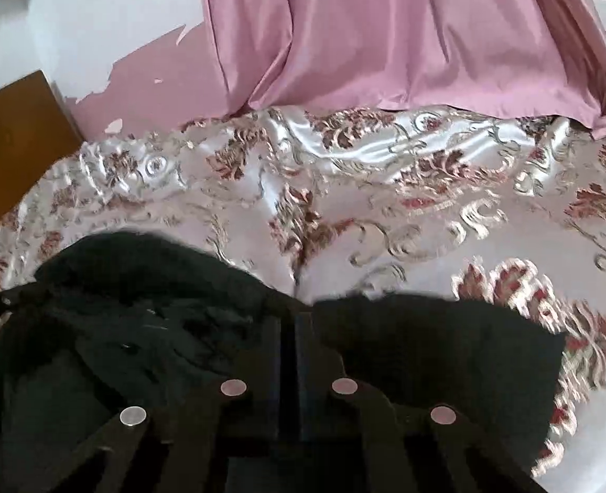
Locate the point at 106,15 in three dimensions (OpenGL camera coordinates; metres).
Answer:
(-0.679, 0.821, -0.759)

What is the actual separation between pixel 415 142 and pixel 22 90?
1.384 m

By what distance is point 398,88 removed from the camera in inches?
29.94

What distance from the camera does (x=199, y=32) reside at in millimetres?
787

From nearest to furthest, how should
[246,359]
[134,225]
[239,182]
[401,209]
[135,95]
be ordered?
[246,359]
[401,209]
[134,225]
[239,182]
[135,95]

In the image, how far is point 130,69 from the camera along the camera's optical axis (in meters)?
0.909

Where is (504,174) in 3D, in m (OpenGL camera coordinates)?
(0.323, 0.112, -0.435)

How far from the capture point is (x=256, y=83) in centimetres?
80.3

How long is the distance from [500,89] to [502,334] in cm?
73.8

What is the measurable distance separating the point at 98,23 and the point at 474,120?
4.044 feet

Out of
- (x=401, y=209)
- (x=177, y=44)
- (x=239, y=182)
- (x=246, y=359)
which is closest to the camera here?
(x=246, y=359)

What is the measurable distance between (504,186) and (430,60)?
444mm

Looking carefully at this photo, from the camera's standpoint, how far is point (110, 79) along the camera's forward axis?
37.30 inches

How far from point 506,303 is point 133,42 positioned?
3.992 ft

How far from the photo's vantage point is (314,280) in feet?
1.080

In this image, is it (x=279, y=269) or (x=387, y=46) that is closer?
(x=279, y=269)

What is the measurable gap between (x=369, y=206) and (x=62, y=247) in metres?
0.653

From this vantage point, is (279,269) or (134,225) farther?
(134,225)

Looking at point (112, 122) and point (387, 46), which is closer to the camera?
point (387, 46)

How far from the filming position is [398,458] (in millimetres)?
53

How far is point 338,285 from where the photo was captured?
0.304 metres

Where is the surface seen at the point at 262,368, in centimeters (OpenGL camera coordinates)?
(-1.1, -3.5, -8.6)

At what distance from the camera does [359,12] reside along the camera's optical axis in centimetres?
64.0
